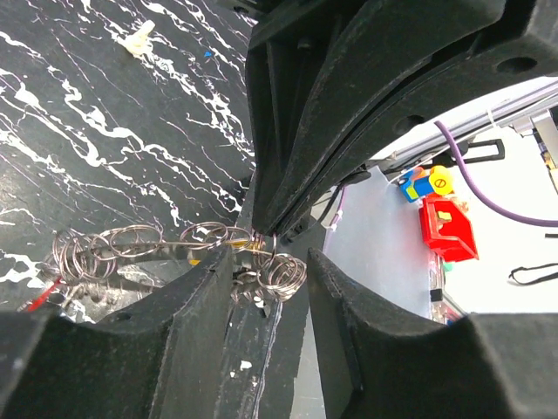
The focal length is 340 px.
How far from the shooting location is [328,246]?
570 mm

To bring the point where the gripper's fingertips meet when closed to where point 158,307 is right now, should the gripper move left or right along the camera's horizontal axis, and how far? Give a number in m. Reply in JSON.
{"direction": "left", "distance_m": 0.025}

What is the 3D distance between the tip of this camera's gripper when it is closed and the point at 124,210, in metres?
0.247

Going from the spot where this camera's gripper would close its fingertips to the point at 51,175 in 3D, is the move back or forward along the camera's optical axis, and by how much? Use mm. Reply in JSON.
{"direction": "forward", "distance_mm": 159}

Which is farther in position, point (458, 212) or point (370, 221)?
point (458, 212)

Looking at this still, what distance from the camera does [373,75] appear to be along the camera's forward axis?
3.44 inches

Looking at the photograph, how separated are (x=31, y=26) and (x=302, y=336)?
1.543 ft

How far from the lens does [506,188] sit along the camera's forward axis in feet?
7.381

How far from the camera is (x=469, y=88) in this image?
8.9 cm

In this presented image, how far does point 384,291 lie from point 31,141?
0.592 m

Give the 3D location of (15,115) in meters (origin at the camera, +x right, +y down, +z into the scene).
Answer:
(-0.232, -0.087, 0.304)

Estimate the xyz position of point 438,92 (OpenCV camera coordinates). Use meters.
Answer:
(0.045, -0.033, 0.092)

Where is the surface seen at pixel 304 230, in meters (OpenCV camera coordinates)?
(0.050, 0.027, 0.534)

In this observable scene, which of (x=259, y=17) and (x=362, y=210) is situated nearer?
(x=259, y=17)

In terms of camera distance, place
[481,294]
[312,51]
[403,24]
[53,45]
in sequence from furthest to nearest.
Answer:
[481,294] > [53,45] > [312,51] > [403,24]

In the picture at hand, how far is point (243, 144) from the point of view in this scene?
0.506m

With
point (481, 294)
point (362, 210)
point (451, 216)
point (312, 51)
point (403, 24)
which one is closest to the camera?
point (403, 24)

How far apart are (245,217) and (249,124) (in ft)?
0.522

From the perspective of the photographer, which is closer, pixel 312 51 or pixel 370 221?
pixel 312 51

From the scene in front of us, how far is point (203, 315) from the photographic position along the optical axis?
0.085 metres

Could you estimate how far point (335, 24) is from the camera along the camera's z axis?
96 mm

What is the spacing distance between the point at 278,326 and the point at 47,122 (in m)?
0.340

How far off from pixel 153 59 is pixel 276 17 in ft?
1.246

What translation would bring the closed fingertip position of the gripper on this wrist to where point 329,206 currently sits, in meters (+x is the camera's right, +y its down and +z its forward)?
(0.101, -0.029, 0.454)

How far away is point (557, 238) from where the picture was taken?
2062mm

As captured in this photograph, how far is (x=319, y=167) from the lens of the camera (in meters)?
0.122

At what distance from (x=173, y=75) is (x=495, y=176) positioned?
238.8cm
